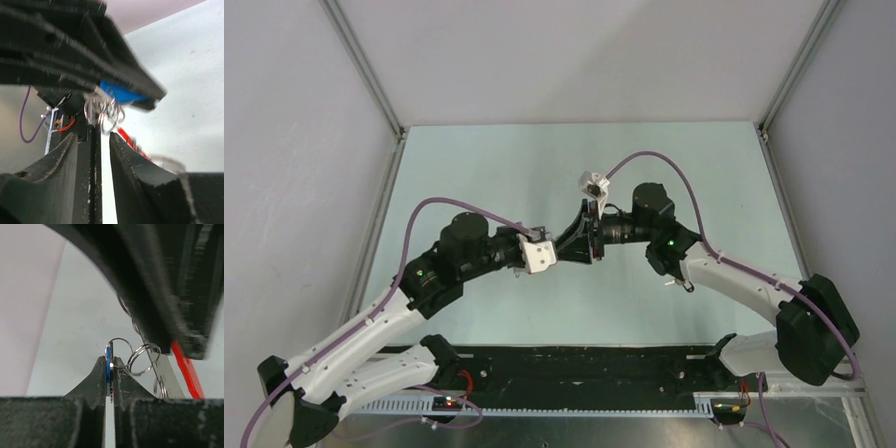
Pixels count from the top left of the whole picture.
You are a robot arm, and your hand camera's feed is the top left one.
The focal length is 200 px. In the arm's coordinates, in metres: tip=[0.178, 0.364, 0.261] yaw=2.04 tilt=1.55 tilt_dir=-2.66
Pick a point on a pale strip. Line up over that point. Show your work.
Pale strip: at (166, 161)
Going straight down, the gripper lands at: (160, 207)
Offset right in the image: about 0.025 m
Offset up in the image: about 0.073 m
Image right, in the arm's axes = (cos(yaw), sin(yaw)) = (cos(2.04), sin(2.04)) = (-0.452, 0.892)
Image up, in the arm's axes = (-sin(yaw), cos(yaw)) = (-0.892, -0.452)
Move = offset right * image right + offset up * image up = 0.025 * (-0.452, 0.892) + 0.073 * (-0.892, -0.452) = (-0.076, -0.011) m
Target = tip + move = (0.178, 0.364) + (-0.076, -0.011) = (0.102, 0.353) m
Length of the move = sqrt((-0.076)^2 + (-0.011)^2) = 0.077 m
Lined up before the move (within 0.02 m)? 0.077 >= 0.02, so no
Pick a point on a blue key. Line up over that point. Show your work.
Blue key: at (119, 93)
Going straight down, the gripper lands at: (160, 207)
Offset right in the image: about 0.030 m (measured parallel to the ground, though from here the point appears left of the landing spot)
Offset up in the image: about 0.010 m
Image right, in the arm's axes = (cos(yaw), sin(yaw)) = (cos(2.04), sin(2.04)) = (-0.452, 0.892)
Image up, in the arm's axes = (-sin(yaw), cos(yaw)) = (-0.892, -0.452)
Move = offset right * image right + offset up * image up = 0.030 * (-0.452, 0.892) + 0.010 * (-0.892, -0.452) = (-0.022, 0.022) m
Target = tip + move = (0.178, 0.364) + (-0.022, 0.022) = (0.156, 0.386) m
Length of the move = sqrt((-0.022)^2 + 0.022^2) = 0.031 m
Lined up before the move (within 0.02 m)? 0.031 >= 0.02, so no
